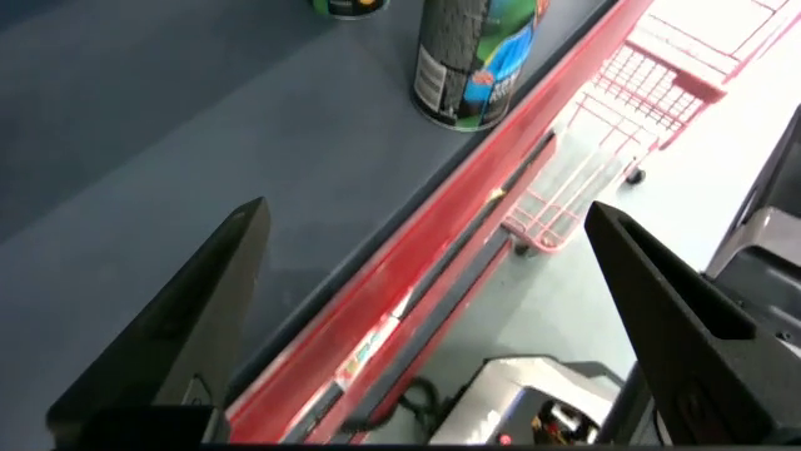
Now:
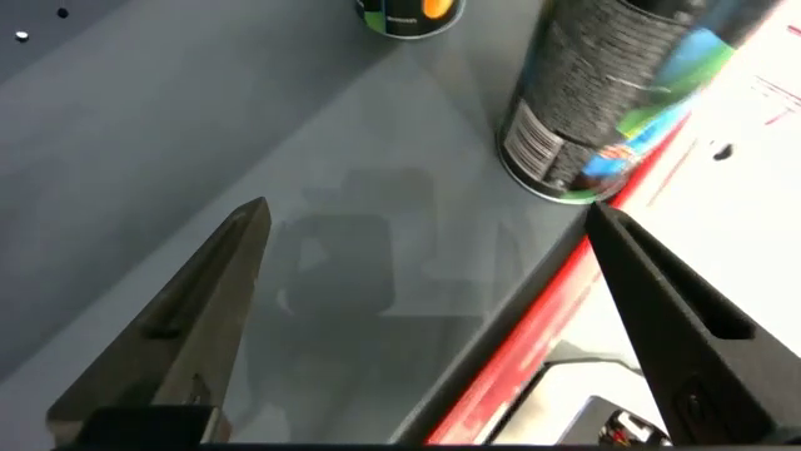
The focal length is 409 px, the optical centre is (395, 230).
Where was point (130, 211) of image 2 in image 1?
[114, 125]
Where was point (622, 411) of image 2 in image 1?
[555, 402]
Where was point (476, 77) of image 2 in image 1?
[396, 47]
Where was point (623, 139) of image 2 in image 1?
[482, 65]
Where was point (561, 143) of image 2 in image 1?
[446, 72]
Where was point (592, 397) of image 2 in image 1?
[526, 388]
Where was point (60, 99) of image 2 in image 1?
[53, 42]
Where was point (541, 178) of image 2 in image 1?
[438, 107]
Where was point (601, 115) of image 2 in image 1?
[465, 45]
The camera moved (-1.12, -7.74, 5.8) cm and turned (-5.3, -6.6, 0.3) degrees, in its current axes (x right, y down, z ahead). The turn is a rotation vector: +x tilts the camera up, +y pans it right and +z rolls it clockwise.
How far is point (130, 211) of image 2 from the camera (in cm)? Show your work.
In image 1: (114, 125)
Lens distortion: small
With the camera's turn undone = (114, 125) rotated by (5.3, 6.6, -0.3) degrees = (172, 94)
Parallax in y = 94 − 211 = -117 px
Pixels from centre = 94 − 230 = -136 px
Depth = (focal length × move down − pixels from centre × move ahead) ÷ parallax = (409 × (-7.74) − (-136) × 5.8) ÷ (-117) = (-3165.66 − (-788.8)) ÷ (-117) = -2376.86 ÷ (-117) = 20.3 cm
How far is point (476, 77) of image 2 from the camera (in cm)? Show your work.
In image 1: (396, 47)
Lens distortion: small
With the camera's turn undone = (396, 47) rotated by (5.3, 6.6, -0.3) degrees = (443, -2)
Parallax in y = -2 − 77 = -79 px
Pixels from centre = -2 − 230 = -232 px
Depth = (focal length × move down − pixels from centre × move ahead) ÷ parallax = (409 × (-7.74) − (-232) × 5.8) ÷ (-79) = (-3165.66 − (-1345.6)) ÷ (-79) = -1820.06 ÷ (-79) = 23.0 cm
